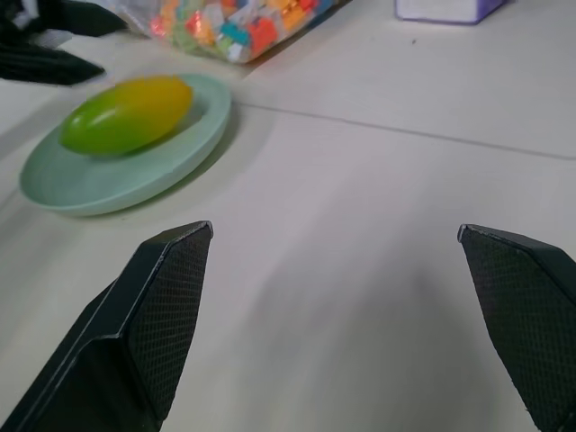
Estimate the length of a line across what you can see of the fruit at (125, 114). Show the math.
True span ≈ 4.9 cm
Endpoints: (113, 87), (140, 147)
Span in pixels = sqrt((140 - 113)^2 + (147 - 87)^2) = 66 px
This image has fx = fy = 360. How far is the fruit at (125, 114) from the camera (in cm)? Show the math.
Depth = focal length * true span / span in pixels = 360 * 4.9 / 66 = 26.7 cm
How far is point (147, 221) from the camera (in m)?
0.255
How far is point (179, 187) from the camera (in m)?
0.270
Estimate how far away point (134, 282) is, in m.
0.066
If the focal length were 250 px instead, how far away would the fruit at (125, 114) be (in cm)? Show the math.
Depth = focal length * true span / span in pixels = 250 * 4.9 / 66 = 18.6 cm
